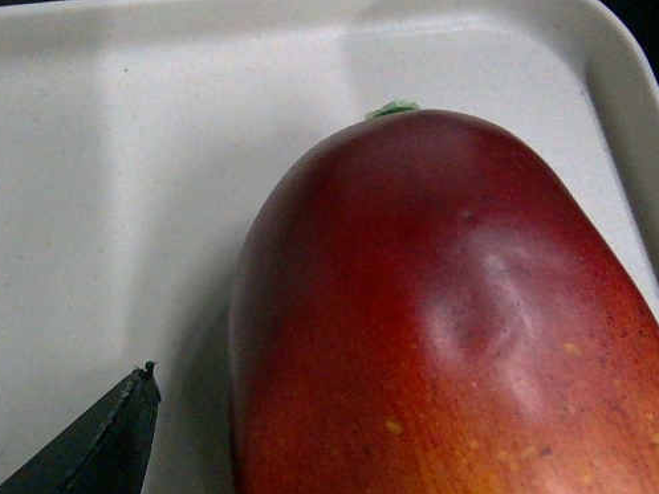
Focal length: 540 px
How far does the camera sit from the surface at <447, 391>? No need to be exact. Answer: 6 cm.
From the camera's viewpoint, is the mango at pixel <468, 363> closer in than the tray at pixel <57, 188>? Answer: Yes.
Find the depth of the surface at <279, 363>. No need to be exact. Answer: 7 cm.
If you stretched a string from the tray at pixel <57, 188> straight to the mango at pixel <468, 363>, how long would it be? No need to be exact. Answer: 10 cm.
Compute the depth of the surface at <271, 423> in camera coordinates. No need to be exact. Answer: 7 cm.
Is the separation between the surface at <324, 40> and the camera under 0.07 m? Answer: No.
